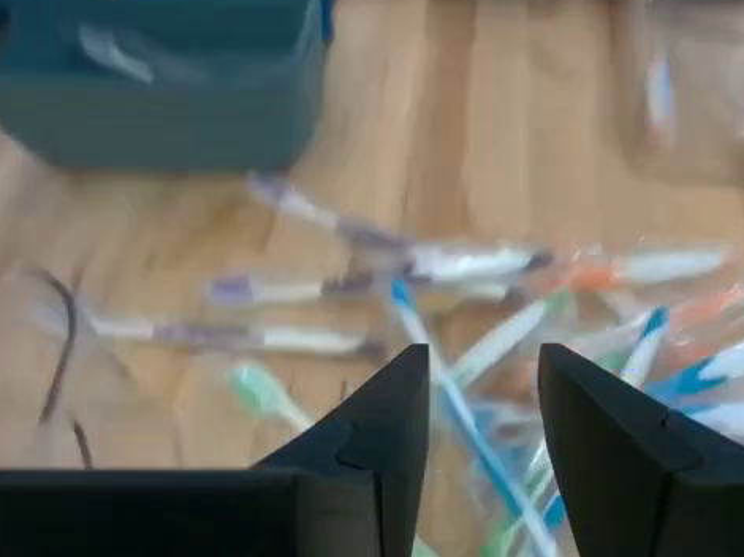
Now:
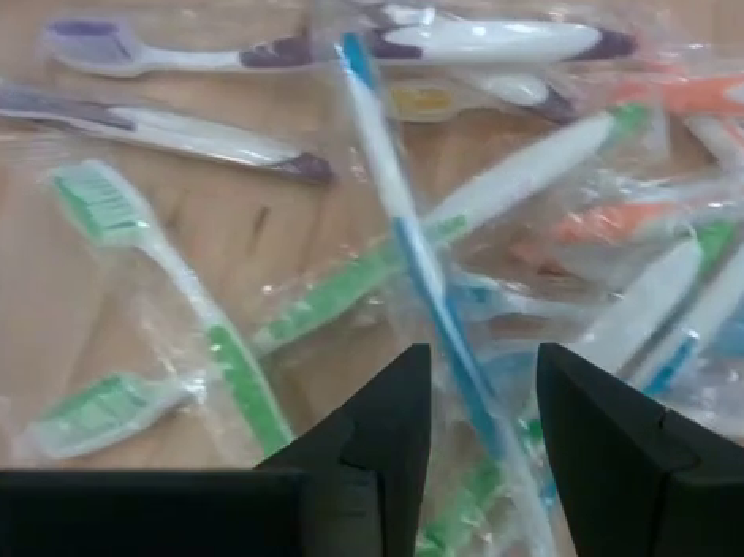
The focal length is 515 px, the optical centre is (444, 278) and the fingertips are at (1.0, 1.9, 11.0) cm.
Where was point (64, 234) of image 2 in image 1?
[232, 412]
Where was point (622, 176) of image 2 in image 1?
[557, 334]
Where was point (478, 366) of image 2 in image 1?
[497, 455]
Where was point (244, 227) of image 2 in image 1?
[336, 391]
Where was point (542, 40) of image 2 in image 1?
[498, 263]
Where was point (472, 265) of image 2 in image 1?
[481, 397]
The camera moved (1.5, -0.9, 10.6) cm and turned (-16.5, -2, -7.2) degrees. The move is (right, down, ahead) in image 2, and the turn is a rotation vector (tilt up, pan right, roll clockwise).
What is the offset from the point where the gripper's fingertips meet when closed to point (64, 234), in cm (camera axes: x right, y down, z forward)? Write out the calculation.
In image 1: (232, 412)
Lens distortion: small
Corrected for the turn = (232, 412) rotated by (16.5, 2, 7.2) degrees = (252, 235)
Shift in x = 252 - 64 = 188 px
Pixels from centre = 252 - 444 = -192 px
Depth = (focal length * move right - pixels from centre * move ahead) / shift = (515 * 1.5 - (-192) * 10.6) / 188 = (772.5 - (-2035.2)) / 188 = 2807.7 / 188 = 14.9 cm
Right of the camera ~ -11.2 cm
Down from the camera ~ -1.3 cm
From the fingertips = (right, down, depth) - fingertips = (-11.2, -1.3, 14.9) - (1.0, 1.9, 11.0) = (-12.2, -3.2, 3.9) cm
Between the fingers? no
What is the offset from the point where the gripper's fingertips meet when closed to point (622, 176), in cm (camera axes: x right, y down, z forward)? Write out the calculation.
In image 1: (557, 334)
Lens distortion: small
Corrected for the turn = (557, 334) rotated by (16.5, 2, 7.2) degrees = (578, 200)
Shift in x = 578 - 622 = -44 px
Pixels from centre = 578 - 444 = 134 px
Depth = (focal length * move right - pixels from centre * move ahead) / shift = (515 * 1.5 - 134 * 10.6) / (-44) = (772.5 - 1420.4) / (-44) = -647.9 / (-44) = 14.7 cm
Right of the camera = (x - centre x) * depth / focal length = (622 - 444) * 14.7 / 515 = 5.1 cm
Down from the camera = (y - centre y) * depth / focal length = (176 - 278) * 14.7 / 515 = -2.9 cm
From the fingertips = (right, down, depth) - fingertips = (5.1, -2.9, 14.7) - (1.0, 1.9, 11.0) = (4.1, -4.8, 3.7) cm
Between the fingers? no
